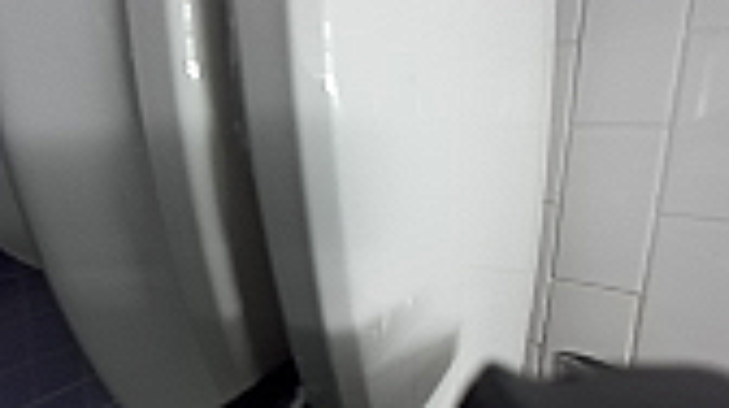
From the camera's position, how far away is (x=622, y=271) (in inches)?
16.31

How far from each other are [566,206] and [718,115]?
152mm

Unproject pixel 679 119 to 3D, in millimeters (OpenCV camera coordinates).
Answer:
(310, -93, 375)

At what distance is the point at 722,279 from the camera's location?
14.61 inches

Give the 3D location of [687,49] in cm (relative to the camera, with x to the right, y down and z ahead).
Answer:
(31.2, -15.6, 36.7)

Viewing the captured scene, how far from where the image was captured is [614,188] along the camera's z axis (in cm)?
41.0

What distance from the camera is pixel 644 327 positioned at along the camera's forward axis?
409 mm

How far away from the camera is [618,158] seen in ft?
1.33

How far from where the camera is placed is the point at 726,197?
1.191 feet

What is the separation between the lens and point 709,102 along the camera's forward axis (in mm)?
362

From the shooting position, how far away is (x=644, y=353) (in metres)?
0.41

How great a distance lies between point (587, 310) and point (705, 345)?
0.338 ft

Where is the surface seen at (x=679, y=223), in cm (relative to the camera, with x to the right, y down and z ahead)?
(31.7, 0.9, 38.4)

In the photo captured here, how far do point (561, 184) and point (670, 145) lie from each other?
0.10 m

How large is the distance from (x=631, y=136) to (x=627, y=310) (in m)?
0.18

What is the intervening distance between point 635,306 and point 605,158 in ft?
0.53

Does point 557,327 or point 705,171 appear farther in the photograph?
point 557,327

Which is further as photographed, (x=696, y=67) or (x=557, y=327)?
(x=557, y=327)

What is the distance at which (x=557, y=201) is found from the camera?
44.2 centimetres

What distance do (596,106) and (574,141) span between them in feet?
0.13
